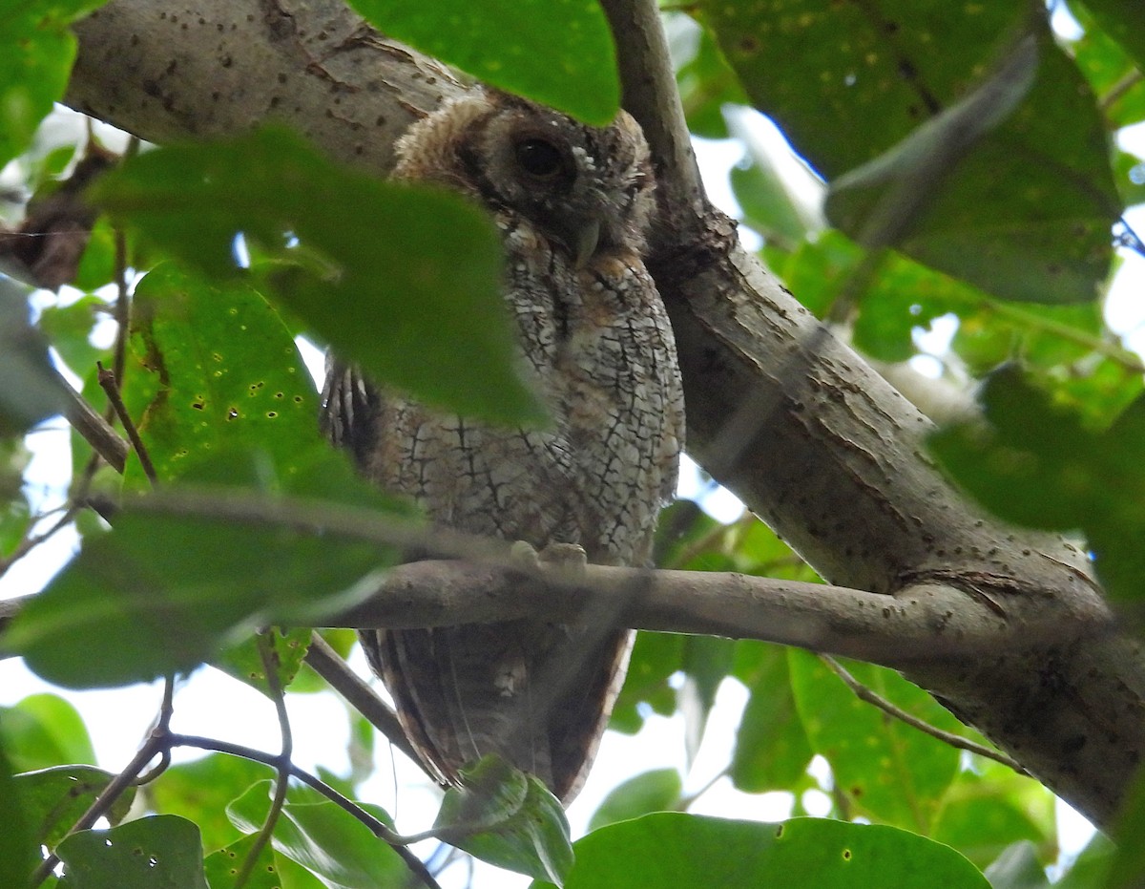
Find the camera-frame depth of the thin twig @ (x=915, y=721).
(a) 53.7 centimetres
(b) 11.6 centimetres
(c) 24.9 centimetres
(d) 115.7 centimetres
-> (a)
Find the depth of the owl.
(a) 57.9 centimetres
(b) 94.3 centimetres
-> (a)
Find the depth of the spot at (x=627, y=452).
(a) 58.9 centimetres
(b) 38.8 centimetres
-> (a)
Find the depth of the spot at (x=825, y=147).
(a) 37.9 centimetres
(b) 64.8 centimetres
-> (a)
